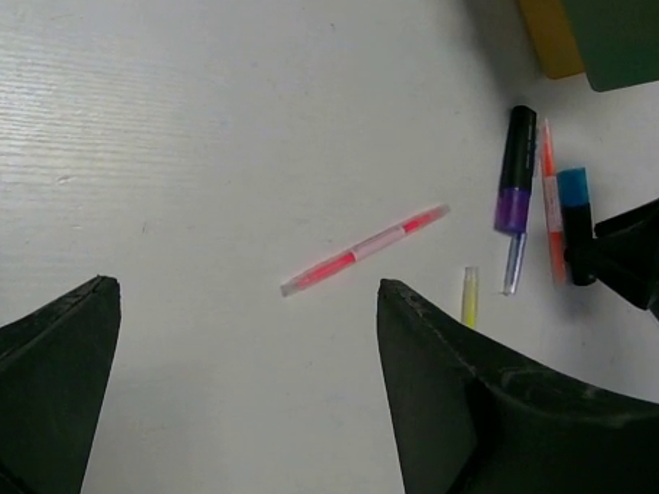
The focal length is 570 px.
Quick one: depth of point <120, 462>? 29.1 centimetres
What distance is there between point <260, 351> and point <175, 175>? 11.7 centimetres
Depth estimate for point <260, 351>, please. 34.2 centimetres
Distance of point <175, 175> from the lens? 30.9 centimetres
how far is point <29, 42> from point <87, 332> in real life 21.0 centimetres
